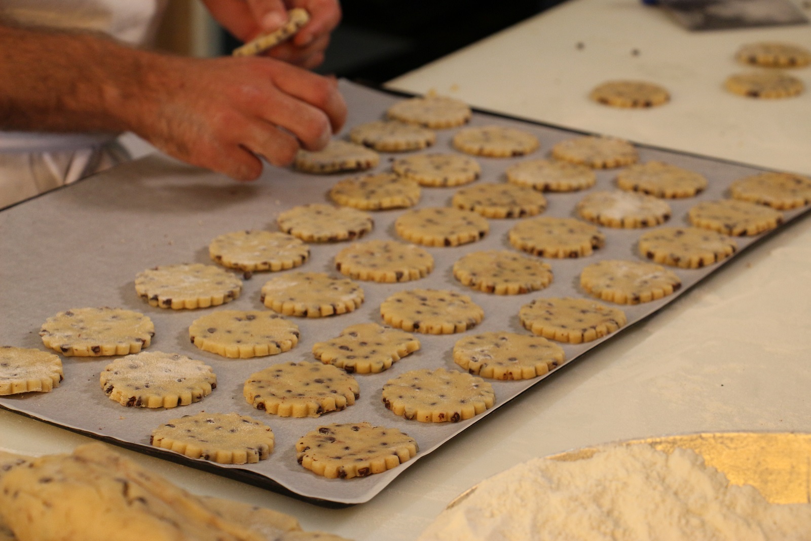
Q: What's the camera depth reading for the raw cookie dough round near 216,438? Round it.
A: 75 centimetres
Q: What would a ruler say the raw cookie dough round near 216,438 is, lengthwise? Round it.
A: 6 centimetres
